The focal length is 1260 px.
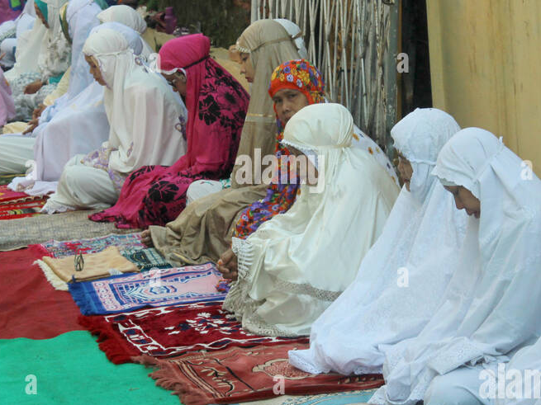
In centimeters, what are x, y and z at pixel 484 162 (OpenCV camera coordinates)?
(70, -13, 414)

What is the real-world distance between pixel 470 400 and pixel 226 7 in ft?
17.5

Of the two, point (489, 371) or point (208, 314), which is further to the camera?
point (208, 314)

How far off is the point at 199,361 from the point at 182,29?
5.26 m

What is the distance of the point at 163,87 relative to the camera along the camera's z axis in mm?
7040

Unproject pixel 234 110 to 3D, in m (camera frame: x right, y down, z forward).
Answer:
(-0.19, -0.48, 6.62)

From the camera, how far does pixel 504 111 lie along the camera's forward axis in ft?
17.9

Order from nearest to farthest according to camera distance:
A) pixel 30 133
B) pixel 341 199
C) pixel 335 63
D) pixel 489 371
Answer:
1. pixel 489 371
2. pixel 341 199
3. pixel 335 63
4. pixel 30 133

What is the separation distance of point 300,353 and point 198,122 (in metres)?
2.22

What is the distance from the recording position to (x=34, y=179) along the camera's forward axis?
7676mm

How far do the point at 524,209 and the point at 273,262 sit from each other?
1.34 metres

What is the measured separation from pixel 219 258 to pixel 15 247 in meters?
1.32

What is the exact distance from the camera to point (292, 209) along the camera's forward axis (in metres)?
5.35

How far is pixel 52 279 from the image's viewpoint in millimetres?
5979

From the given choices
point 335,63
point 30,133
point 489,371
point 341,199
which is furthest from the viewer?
point 30,133

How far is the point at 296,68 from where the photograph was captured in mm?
5698

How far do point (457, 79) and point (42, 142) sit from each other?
2859 mm

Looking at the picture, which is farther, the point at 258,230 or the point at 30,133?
the point at 30,133

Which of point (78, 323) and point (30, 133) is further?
point (30, 133)

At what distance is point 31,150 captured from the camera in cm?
802

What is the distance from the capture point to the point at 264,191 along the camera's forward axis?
602cm

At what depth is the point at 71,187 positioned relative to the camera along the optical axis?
7.14 meters

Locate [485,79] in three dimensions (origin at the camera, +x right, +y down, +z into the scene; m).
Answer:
(0.95, -0.55, 5.60)
